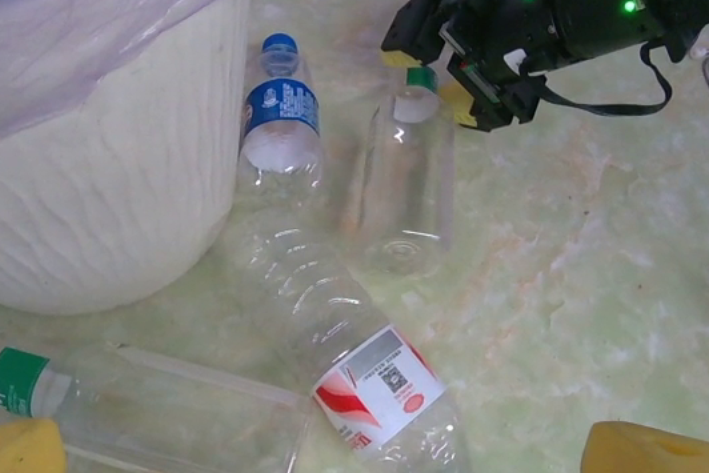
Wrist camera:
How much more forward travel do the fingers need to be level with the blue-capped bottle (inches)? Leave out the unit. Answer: 11.6
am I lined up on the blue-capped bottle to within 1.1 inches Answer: no
